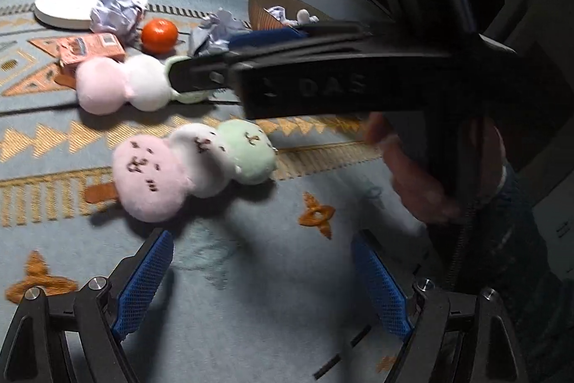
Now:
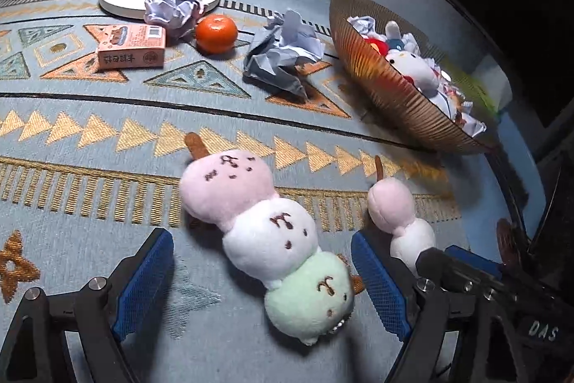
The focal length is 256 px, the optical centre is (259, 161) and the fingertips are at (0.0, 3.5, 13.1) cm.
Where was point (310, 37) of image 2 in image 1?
[240, 30]
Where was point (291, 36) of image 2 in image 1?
[221, 32]
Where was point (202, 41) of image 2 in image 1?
[149, 44]
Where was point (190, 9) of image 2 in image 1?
[134, 15]
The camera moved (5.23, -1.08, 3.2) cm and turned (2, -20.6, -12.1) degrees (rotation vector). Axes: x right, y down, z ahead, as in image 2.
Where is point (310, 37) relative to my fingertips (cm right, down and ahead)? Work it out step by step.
Match in image 1: (240, 30)
Lens distortion: too large to triangulate
Depth by eye ≈ 19.9 cm
Right of the camera ≈ 4.4 cm
Down from the camera ≈ -10.7 cm
Offset = (right, down, depth) - fingertips = (4.4, -10.7, 19.9) - (0.0, 3.5, 13.1) = (4.4, -14.2, 6.8) cm
Between the fingers? no
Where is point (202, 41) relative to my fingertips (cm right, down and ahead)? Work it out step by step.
Match in image 1: (149, 44)
Lens distortion: too large to triangulate
Depth by eye ≈ 20.8 cm
Right of the camera ≈ -5.1 cm
Down from the camera ≈ -10.8 cm
Offset = (right, down, depth) - fingertips = (-5.1, -10.8, 20.8) - (0.0, 3.5, 13.1) = (-5.1, -14.3, 7.7) cm
Between the fingers? no
